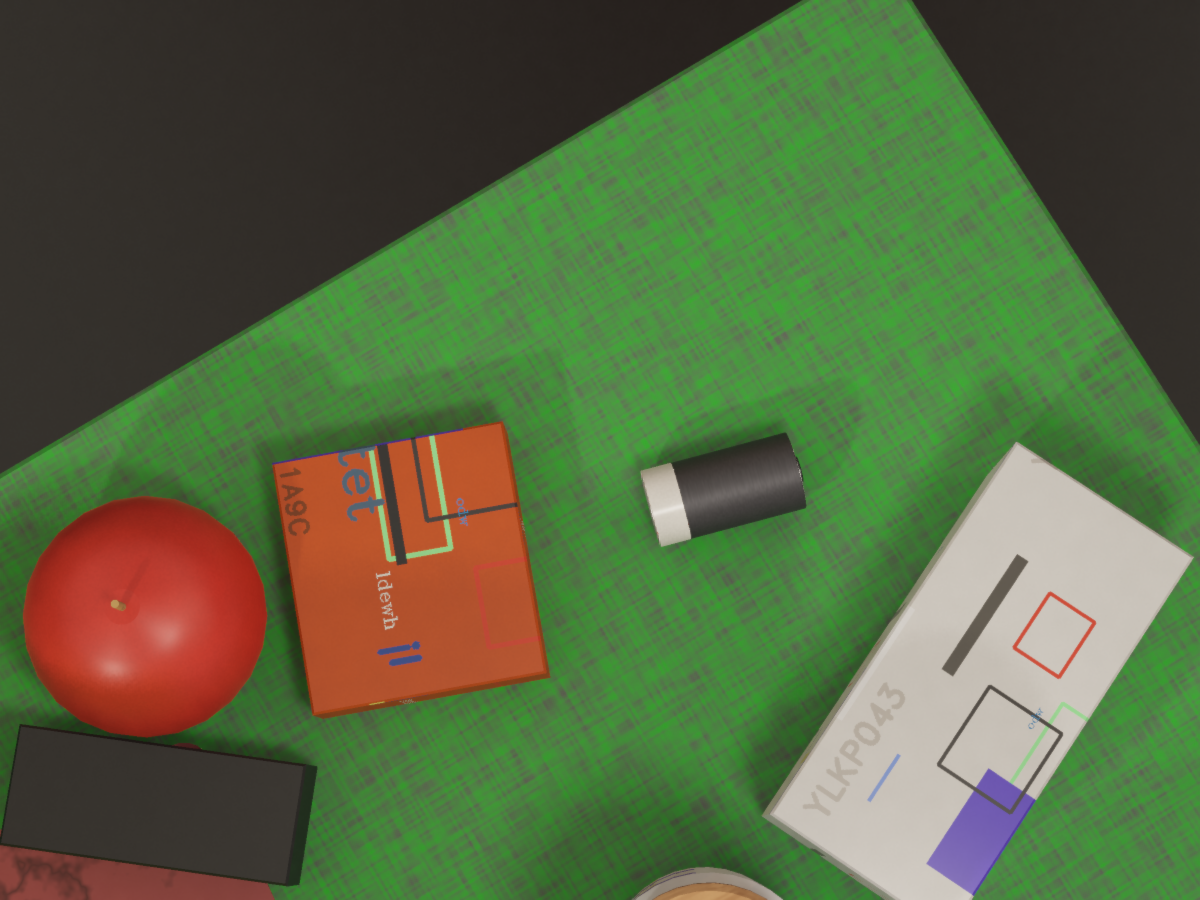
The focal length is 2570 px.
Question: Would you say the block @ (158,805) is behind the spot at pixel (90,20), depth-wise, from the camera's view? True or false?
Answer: false

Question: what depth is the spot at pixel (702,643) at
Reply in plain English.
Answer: The picture puts the spot at pixel (702,643) at a depth of 85 centimetres.

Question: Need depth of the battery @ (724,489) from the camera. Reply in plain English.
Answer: From where the picture was taken, the battery @ (724,489) is about 84 centimetres away.

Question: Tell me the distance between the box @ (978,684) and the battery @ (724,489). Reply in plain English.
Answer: Taking depth into account, the box @ (978,684) and the battery @ (724,489) are 11 centimetres apart.

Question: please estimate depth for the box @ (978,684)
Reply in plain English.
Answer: The camera sees the box @ (978,684) at a depth of 77 centimetres.

